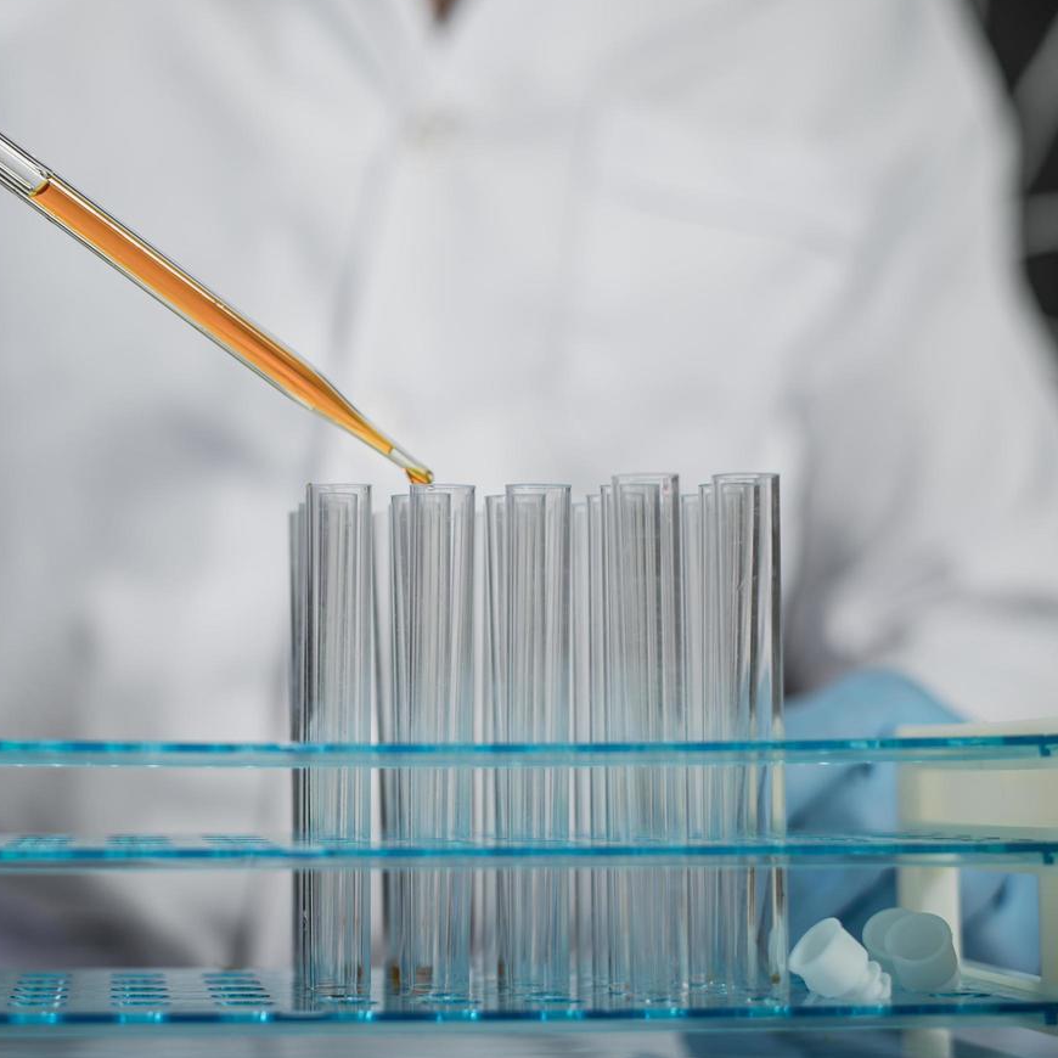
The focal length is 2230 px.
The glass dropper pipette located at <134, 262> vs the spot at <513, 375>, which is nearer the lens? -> The glass dropper pipette located at <134, 262>.
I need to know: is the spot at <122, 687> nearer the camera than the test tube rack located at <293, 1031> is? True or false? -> False.
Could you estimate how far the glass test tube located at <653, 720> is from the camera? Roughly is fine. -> 19 inches.
